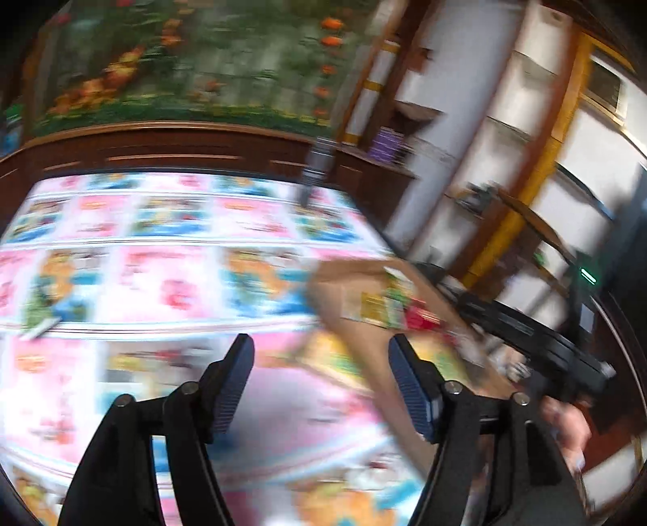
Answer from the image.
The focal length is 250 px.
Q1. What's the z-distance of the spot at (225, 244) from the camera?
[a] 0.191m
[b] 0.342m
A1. b

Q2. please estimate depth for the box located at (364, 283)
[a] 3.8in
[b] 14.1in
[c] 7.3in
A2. b

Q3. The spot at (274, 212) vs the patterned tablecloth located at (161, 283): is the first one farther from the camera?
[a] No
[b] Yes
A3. b

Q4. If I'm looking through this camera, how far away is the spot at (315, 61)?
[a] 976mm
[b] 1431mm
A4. a

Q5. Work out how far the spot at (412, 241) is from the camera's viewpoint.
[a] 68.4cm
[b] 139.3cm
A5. b

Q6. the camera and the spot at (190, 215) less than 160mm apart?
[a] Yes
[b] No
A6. b

